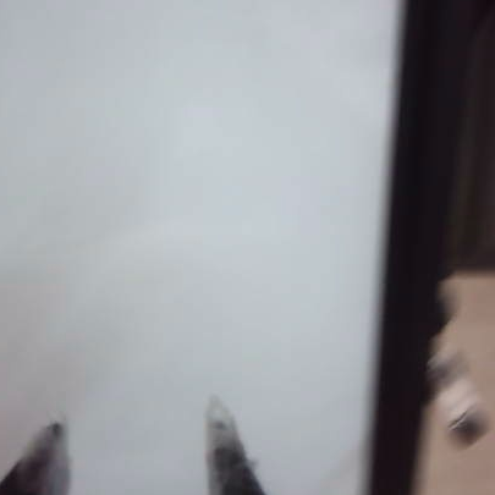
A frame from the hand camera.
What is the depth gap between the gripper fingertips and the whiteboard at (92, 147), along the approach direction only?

10.2 inches

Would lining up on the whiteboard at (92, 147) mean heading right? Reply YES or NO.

NO

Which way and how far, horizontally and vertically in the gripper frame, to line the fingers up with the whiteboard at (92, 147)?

left 2.3 inches / down 2.6 inches

